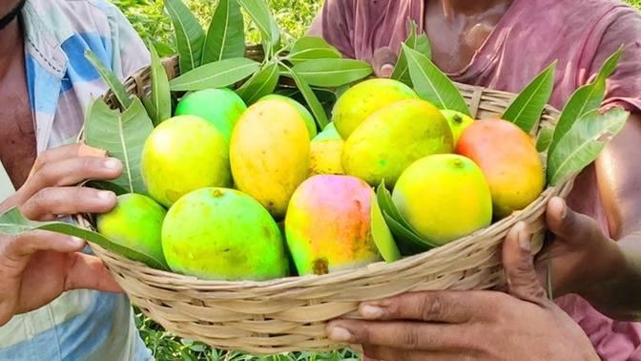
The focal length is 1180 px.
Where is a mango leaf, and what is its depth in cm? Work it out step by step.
Position in the image: (585, 99)
Edge pixels: (548, 151), (622, 47)
Size in pixels = √((622 - 548)² + (151 - 47)²) = 128 px
Real size ≈ 11.2 cm
Depth = focal length × real size / size in pixels = 1180 × 11.2 / 128 = 103.2 cm
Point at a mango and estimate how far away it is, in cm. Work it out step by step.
Position in the image: (222, 238)
Edge pixels: (164, 222), (284, 253)
Size in pixels = √((284 - 164)² + (253 - 222)²) = 124 px
Real size ≈ 9.9 cm
Depth = focal length × real size / size in pixels = 1180 × 9.9 / 124 = 94.2 cm
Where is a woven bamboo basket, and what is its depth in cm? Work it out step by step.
Position in the image: (317, 296)
Edge pixels: (134, 304), (568, 189)
Size in pixels = √((568 - 134)² + (304 - 189)²) = 449 px
Real size ≈ 35.3 cm
Depth = focal length × real size / size in pixels = 1180 × 35.3 / 449 = 92.8 cm
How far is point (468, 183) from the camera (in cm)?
94.2
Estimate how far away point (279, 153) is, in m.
1.013
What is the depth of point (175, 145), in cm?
101.4
